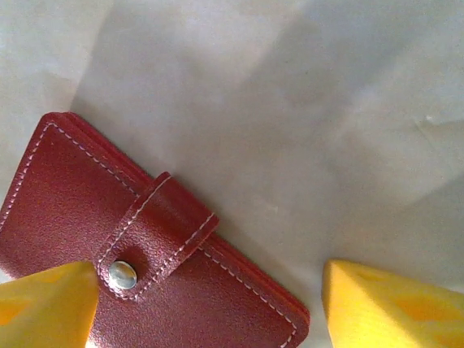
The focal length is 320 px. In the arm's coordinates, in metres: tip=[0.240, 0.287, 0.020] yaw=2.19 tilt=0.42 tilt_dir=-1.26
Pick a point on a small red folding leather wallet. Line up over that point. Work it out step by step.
Small red folding leather wallet: at (69, 209)
Spot straight below the gripper: (212, 270)
Gap right in the picture ≈ -0.051 m
Gap up in the picture ≈ 0.013 m
Picture right, in the arm's axes = (cos(yaw), sin(yaw)) = (cos(2.19), sin(2.19)) = (-0.580, 0.814)
Picture up, in the arm's axes = (-sin(yaw), cos(yaw)) = (-0.814, -0.580)
Move = gap right × picture right + gap up × picture up = -0.051 × (-0.580, 0.814) + 0.013 × (-0.814, -0.580) = (0.019, -0.049) m
Goal = tip + move = (0.240, 0.287) + (0.019, -0.049) = (0.259, 0.238) m
Distance to move = √(0.019² + (-0.049)²) = 0.053 m
Lined up already (within 0.02 m)? 0.053 ≥ 0.02, so no
